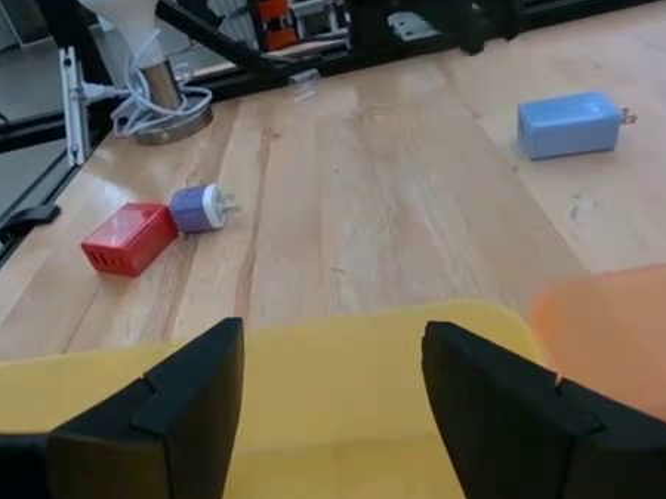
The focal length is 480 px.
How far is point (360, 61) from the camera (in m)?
0.577
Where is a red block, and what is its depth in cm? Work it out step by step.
Location: (136, 234)
Edge pixels: (97, 270), (166, 208)
Apparent span = √((166 − 97)² + (270 − 208)²) = 93 px
Actual span ≈ 6.8 cm
Depth = focal length × actual span ÷ apparent span = 480 × 6.8 ÷ 93 = 35.1 cm
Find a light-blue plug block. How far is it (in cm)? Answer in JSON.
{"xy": [570, 125], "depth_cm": 32.4}
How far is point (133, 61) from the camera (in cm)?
51.5
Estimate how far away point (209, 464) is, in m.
0.077
